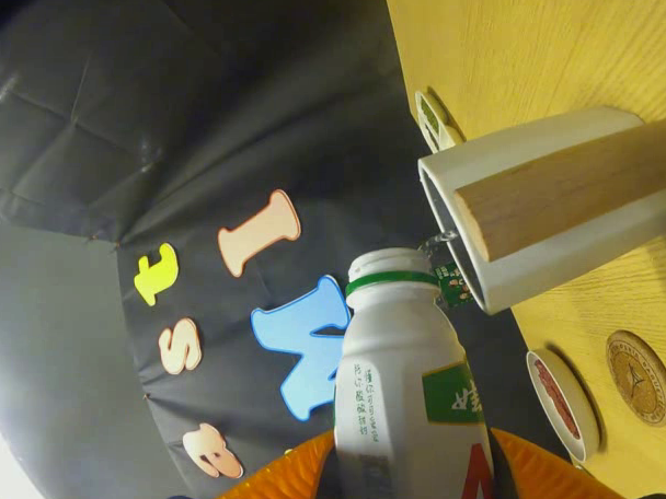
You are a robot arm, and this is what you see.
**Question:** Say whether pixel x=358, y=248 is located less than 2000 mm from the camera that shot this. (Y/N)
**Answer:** Y.

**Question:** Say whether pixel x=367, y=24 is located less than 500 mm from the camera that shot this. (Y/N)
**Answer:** N.

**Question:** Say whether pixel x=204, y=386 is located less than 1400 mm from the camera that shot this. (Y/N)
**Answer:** Y.

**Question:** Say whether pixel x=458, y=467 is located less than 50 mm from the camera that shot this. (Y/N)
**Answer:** N.

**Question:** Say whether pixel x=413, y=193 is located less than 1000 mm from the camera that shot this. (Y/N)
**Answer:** Y.

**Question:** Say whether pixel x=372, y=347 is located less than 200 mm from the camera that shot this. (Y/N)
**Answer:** Y.

